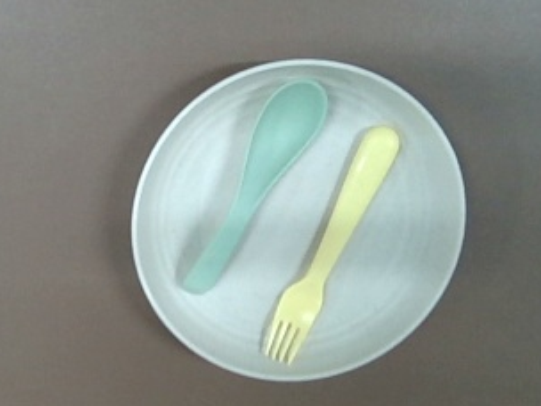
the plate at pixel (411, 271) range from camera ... 17.8 in
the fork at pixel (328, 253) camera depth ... 17.3 in
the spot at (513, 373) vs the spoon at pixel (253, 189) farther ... The spot at (513, 373)
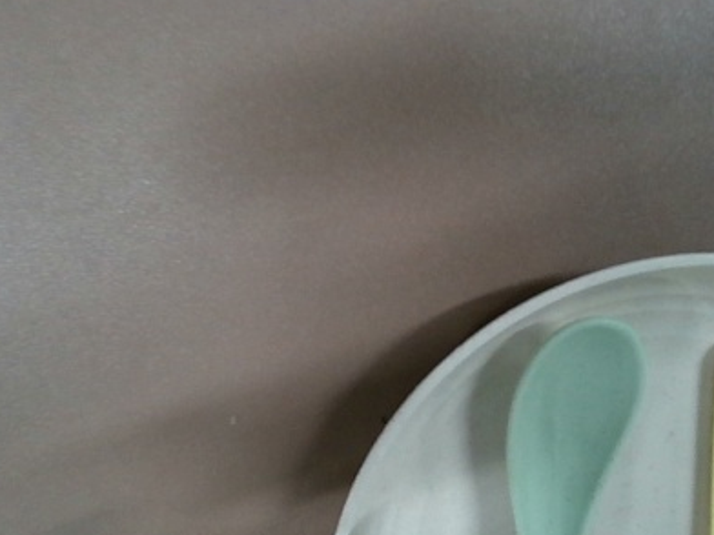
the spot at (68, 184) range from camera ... 7.4 in
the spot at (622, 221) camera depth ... 7.8 in
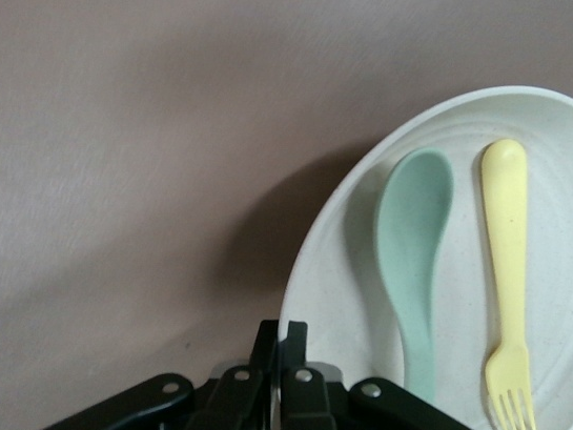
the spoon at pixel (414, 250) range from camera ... 7.5 in
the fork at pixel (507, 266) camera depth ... 8.4 in
